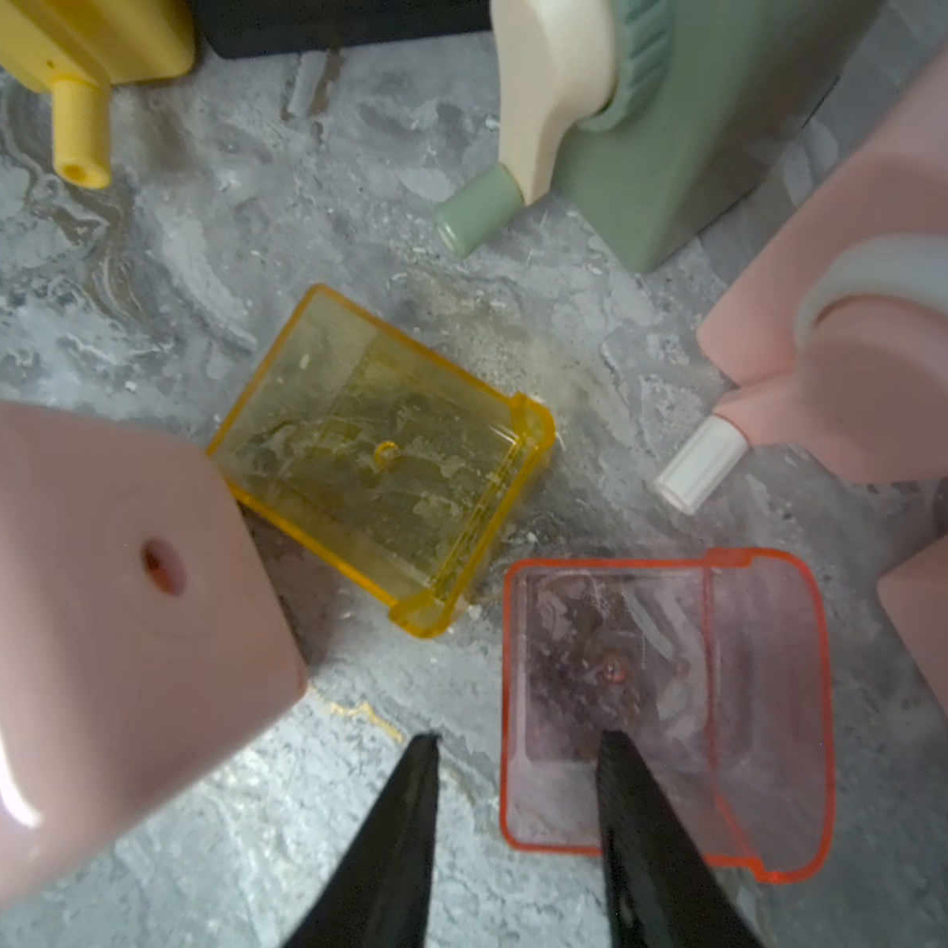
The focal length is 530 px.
TCP to the yellow sharpener @ (74, 47), side/vertical/depth components? A rough figure will do. 10 centimeters to the left, 11 centimeters up and 8 centimeters forward
